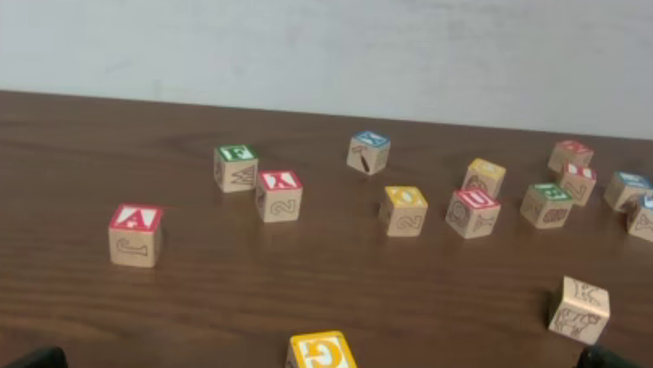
> I'm trying to tell which is farther from the camera, the spot at x=295, y=136 or the spot at x=251, y=276.
The spot at x=295, y=136.
> Camera distance of the spot at x=503, y=31? No need to be exact. Say it as you would aloud.
Sixty-two centimetres.
> How much distance separates the camera from the spot at x=114, y=316? No need to be exact. Say it as you would aloud.
Thirty-two centimetres.
> In terms of distance to the camera, which is greater: the spot at x=533, y=196 or the spot at x=149, y=367?
The spot at x=533, y=196.
